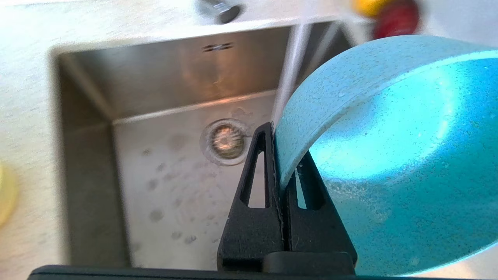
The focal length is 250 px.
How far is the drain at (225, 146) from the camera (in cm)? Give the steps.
Real size: about 11.9 cm
Edges: (225, 118), (225, 165)
Apparent size = 165 - 118 = 47 px
Distance from the camera = focal length * real size / apparent size = 250 * 11.9 / 47 = 63.3 cm
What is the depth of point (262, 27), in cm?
47.5
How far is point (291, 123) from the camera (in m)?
0.099
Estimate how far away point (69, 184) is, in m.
0.313
